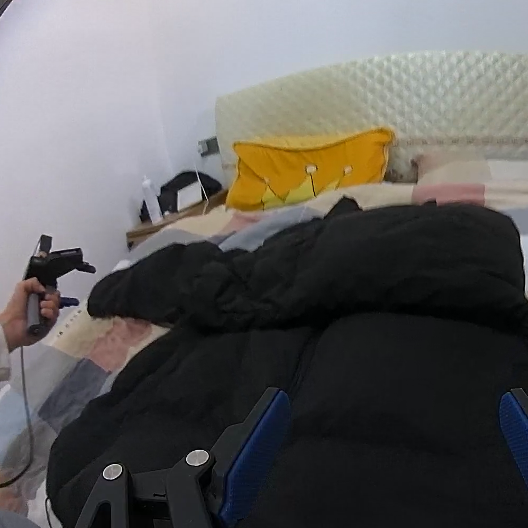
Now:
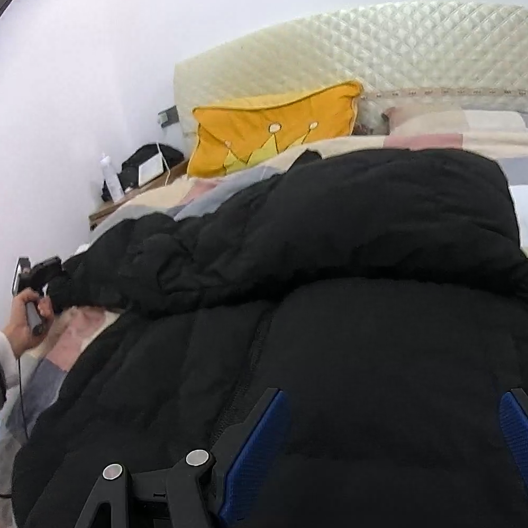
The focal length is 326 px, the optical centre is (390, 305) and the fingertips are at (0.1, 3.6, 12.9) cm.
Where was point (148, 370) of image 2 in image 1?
[204, 375]
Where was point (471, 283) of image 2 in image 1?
[479, 321]
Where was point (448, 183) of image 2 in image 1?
[467, 238]
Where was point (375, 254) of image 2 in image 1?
[403, 294]
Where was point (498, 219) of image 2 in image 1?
[507, 269]
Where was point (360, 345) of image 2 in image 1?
[388, 365]
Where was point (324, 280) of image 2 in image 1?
[361, 313]
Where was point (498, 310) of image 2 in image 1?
[501, 342]
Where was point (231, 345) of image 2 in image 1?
[282, 360]
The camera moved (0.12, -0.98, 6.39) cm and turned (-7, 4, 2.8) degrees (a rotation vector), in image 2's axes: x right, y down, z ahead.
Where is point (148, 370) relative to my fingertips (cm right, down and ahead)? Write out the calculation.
Same point in image 1: (204, 375)
Lens distortion: too large to triangulate
Depth: about 22.0 cm
Right of the camera: about -20.9 cm
Down from the camera: about 5.6 cm
From the fingertips = (right, down, depth) - fingertips = (-20.9, 5.6, 22.0) - (0.1, 3.6, 12.9) = (-21.0, 2.0, 9.1) cm
Would closing now pinch that exact spot? no
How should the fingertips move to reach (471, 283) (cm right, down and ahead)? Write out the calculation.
Same point in image 1: (479, 321)
Lens distortion: too large to triangulate
Depth: about 26.2 cm
Right of the camera = (x - centre x) * depth / focal length = (471 - 390) * 26.2 / 326 = 6.5 cm
Down from the camera = (y - centre y) * depth / focal length = (283 - 305) * 26.2 / 326 = -1.8 cm
From the fingertips = (right, down, depth) - fingertips = (6.5, -1.8, 26.2) - (0.1, 3.6, 12.9) = (6.4, -5.4, 13.3) cm
Would closing now pinch that exact spot? no
